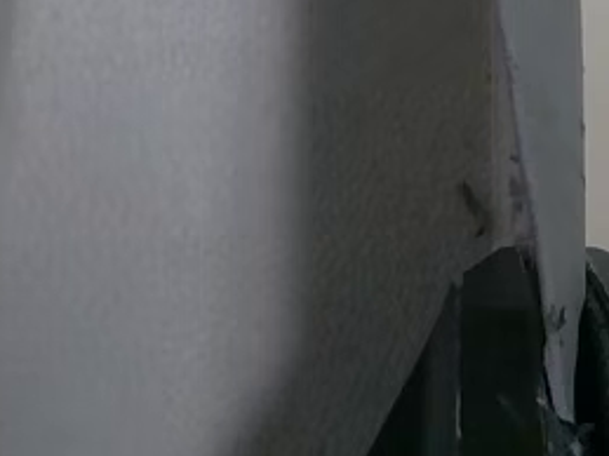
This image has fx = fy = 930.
What distance is there between the surface at 490,182 and the surface at 464,325? Answer in a sentence.
I'd say 1.2 inches.

Is the camera more than 4 inches away from the surface at 464,325? Return a boolean.
False

Work out how far the surface at 572,299 is from the camera's viewpoint. Answer in a sentence.
I'd estimate 3.0 inches.

I want to know how far the surface at 210,269 is from the camera. Tell me briefly.
About 4.0 inches.

Please estimate how far the surface at 210,269 lies from the surface at 511,363. Tell me briefly.
Around 1.6 inches, point to point.

what is the distance from camera to the surface at 278,262 minus the distance to the surface at 511,363
Answer in a sentence.
Depth difference is 1.3 inches.

Tell me how far into the scene the surface at 490,182 sits, measured from the camera. Tell me briefly.
Somewhere near 3.9 inches.

Does the gap between the lens and the surface at 111,311 exceed 9 inches? Return a boolean.
False

